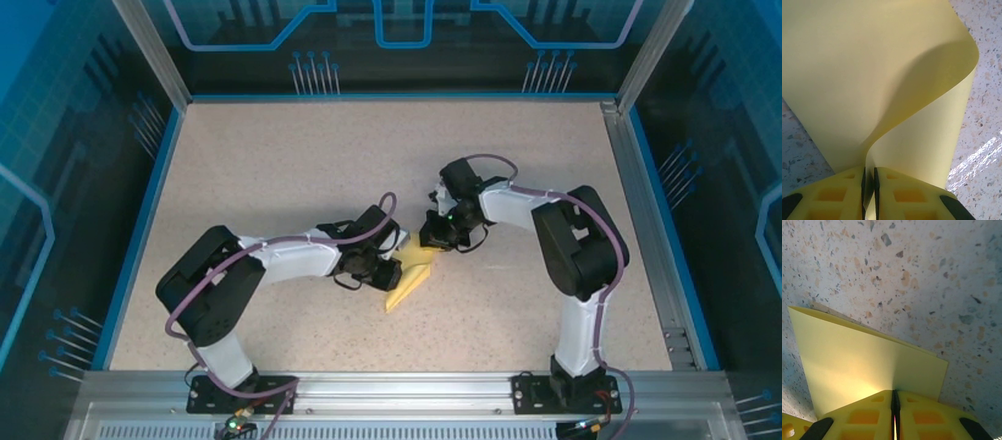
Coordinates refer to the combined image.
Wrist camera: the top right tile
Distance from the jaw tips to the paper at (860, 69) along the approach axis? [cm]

1.9 cm in the pointing direction.

